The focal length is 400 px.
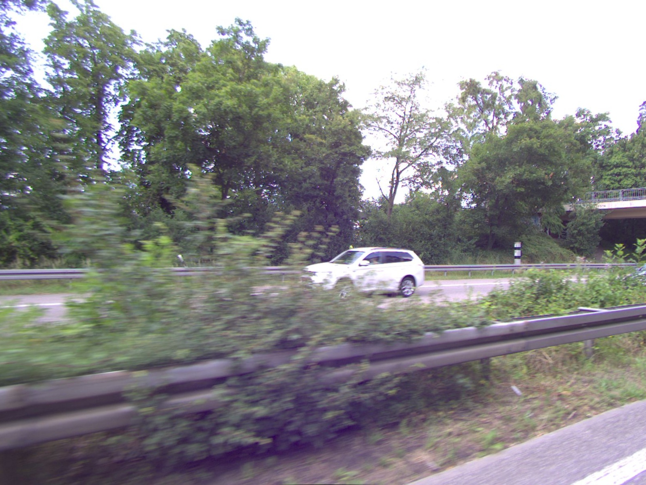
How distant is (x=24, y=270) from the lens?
1325 centimetres

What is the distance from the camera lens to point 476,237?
3269cm

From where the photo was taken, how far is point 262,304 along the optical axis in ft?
10.1

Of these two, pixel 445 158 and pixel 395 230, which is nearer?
pixel 445 158

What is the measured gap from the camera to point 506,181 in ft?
82.9

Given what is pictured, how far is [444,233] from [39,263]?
22272 mm

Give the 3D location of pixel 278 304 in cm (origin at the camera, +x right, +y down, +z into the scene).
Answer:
(-33, 44, 296)

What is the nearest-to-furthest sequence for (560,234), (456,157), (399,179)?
(456,157), (399,179), (560,234)

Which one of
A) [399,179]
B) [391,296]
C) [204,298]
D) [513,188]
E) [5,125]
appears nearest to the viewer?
[204,298]

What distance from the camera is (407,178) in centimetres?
2446

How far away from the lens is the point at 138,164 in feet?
101

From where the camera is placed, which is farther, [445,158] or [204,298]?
[445,158]

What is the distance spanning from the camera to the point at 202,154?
684 inches

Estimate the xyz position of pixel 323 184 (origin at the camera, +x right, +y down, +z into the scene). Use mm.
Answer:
(52, -3063, 22091)

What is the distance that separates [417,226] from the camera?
25.9 metres

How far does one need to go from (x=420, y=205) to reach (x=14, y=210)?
88.8ft

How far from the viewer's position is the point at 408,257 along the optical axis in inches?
554

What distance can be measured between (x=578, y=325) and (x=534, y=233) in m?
34.1

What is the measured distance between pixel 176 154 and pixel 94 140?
1203 centimetres

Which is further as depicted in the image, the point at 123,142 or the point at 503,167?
the point at 123,142

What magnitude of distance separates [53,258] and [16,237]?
1423mm

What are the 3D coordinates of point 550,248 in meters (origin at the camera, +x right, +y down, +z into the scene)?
(19.03, 0.47, 32.99)

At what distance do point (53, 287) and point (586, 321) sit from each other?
48.9ft
